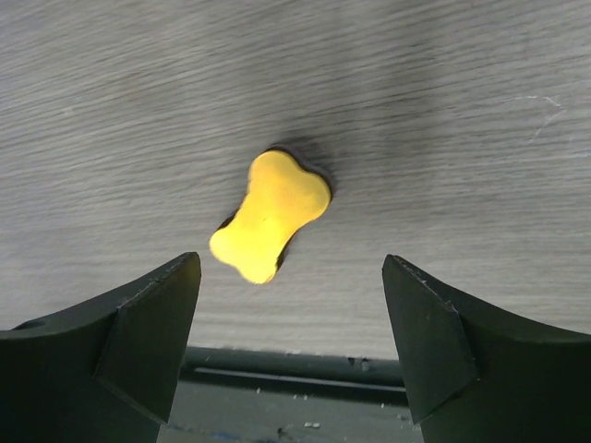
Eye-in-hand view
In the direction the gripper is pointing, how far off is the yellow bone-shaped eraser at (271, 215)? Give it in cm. approximately 2.9 centimetres
